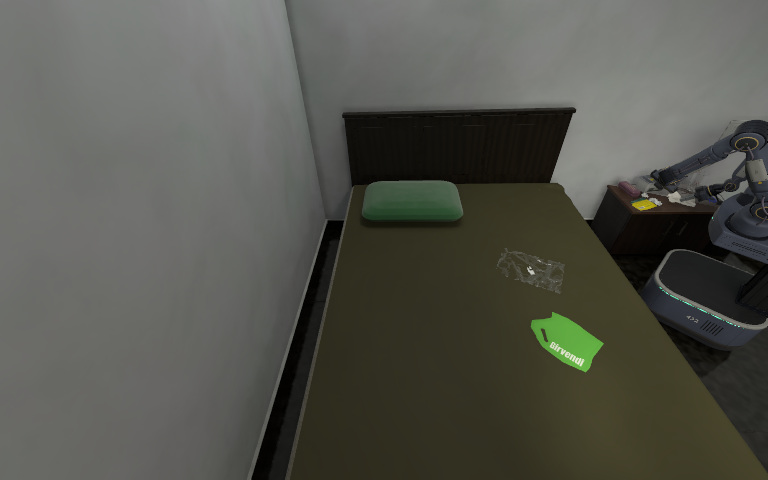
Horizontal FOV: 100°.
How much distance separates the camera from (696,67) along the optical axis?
1798 millimetres

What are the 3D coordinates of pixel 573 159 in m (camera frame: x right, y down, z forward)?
(1.275, -0.542, 2.176)

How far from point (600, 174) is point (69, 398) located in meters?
2.751

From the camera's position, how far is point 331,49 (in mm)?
1818

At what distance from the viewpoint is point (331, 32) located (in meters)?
1.765

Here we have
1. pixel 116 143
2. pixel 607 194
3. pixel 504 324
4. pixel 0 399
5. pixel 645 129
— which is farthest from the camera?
pixel 607 194

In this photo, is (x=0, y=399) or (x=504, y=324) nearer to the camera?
(x=0, y=399)

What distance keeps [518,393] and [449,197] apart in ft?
3.685

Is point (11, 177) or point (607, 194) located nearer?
point (11, 177)

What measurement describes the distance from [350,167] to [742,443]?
84.30 inches

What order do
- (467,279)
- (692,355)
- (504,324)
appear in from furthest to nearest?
(692,355)
(467,279)
(504,324)

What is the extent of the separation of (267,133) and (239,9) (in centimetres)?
46.0

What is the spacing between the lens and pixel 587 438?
3.384 ft

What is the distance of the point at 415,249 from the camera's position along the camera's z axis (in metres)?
1.751

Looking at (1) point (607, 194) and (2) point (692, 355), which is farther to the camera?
(1) point (607, 194)

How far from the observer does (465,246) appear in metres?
1.755

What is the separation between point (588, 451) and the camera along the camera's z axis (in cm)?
100.4

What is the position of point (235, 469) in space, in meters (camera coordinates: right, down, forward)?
(-0.546, 0.844, 1.188)

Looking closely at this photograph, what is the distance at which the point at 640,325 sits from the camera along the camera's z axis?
4.397ft

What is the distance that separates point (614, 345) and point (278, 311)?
4.822ft

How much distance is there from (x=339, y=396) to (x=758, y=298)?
80.81 inches

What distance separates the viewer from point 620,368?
1.203 m

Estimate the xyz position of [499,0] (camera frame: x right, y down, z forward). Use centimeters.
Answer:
(58.7, -121.8, 164.4)
